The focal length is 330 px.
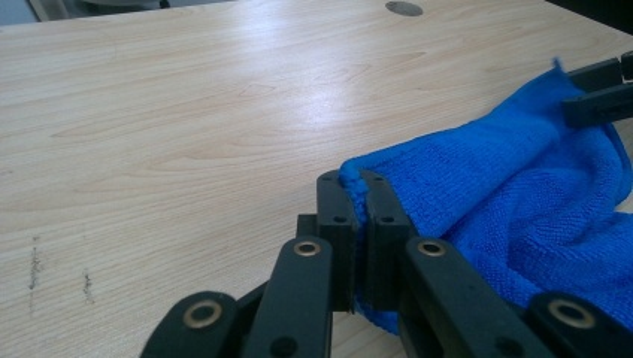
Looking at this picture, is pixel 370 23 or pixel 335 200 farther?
pixel 370 23

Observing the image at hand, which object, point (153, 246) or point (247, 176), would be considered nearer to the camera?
point (153, 246)

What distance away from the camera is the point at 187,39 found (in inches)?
12.22

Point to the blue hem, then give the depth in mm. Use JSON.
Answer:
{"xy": [351, 173], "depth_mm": 115}

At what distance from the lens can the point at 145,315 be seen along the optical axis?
0.465 feet

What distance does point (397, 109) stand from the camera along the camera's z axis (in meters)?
0.264

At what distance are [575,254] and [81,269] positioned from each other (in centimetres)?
24.5

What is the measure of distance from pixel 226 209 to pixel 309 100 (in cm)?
12.1

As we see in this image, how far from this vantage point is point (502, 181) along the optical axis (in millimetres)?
178

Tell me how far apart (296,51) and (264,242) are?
21.2 cm

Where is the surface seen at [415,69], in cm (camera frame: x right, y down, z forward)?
(9.5, -10.6, 31.1)

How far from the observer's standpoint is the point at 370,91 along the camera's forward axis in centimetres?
27.7

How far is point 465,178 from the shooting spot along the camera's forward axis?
16.3 centimetres

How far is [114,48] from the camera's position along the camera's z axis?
0.288 meters

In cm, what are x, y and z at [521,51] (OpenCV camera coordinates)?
(23.0, -14.4, 36.2)

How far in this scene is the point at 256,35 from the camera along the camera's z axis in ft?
1.081

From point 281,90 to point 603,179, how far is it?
9.11 inches
